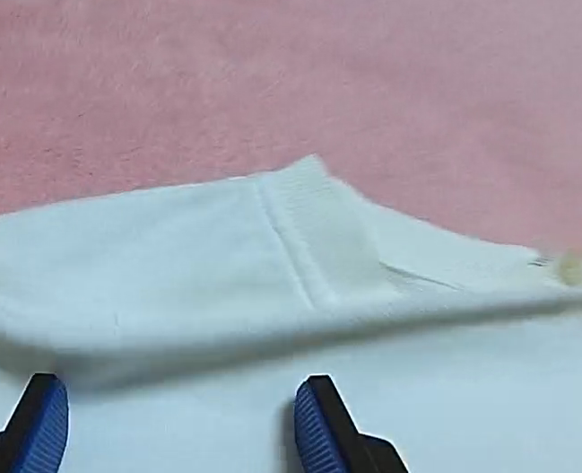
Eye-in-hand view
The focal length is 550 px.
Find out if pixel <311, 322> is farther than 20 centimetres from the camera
no
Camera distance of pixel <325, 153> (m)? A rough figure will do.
0.20 metres
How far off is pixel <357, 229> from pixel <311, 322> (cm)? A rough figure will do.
4 centimetres
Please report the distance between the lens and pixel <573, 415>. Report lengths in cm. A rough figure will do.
17 centimetres
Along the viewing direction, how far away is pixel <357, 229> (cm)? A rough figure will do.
16 centimetres
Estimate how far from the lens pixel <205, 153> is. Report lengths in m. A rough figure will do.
0.19 metres
